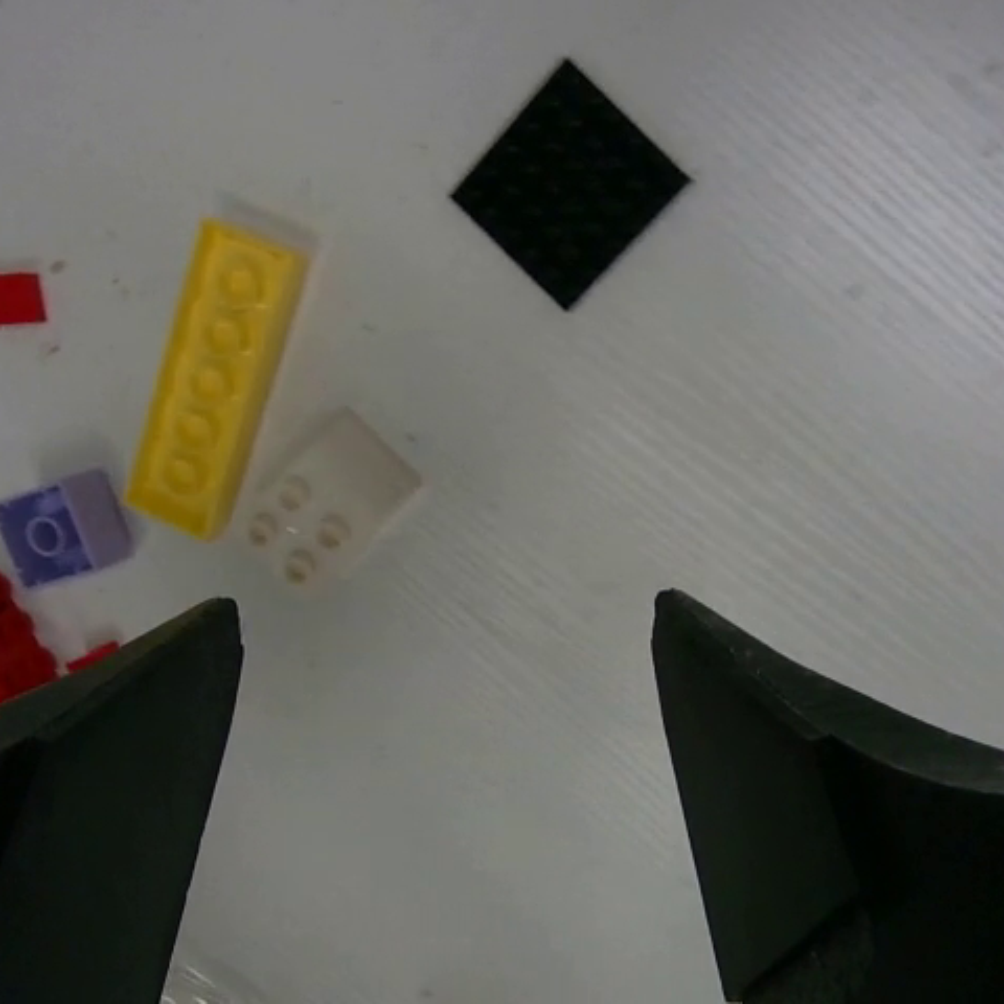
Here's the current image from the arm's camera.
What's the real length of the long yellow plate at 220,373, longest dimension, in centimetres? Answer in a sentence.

The estimate for the length of the long yellow plate at 220,373 is 9.6 cm.

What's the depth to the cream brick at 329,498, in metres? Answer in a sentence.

The range from the camera to the cream brick at 329,498 is 0.248 m.

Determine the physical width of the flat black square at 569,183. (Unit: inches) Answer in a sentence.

To grasp the flat black square at 569,183, the gripper must open about 1.9 in.

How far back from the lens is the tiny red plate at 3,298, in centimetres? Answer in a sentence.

The tiny red plate at 3,298 lies at roughly 26.5 cm from the camera.

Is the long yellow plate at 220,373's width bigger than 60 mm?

No.

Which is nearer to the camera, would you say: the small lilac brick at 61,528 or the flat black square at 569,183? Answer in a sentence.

Between the small lilac brick at 61,528 and the flat black square at 569,183, the one closer to the camera is the flat black square.

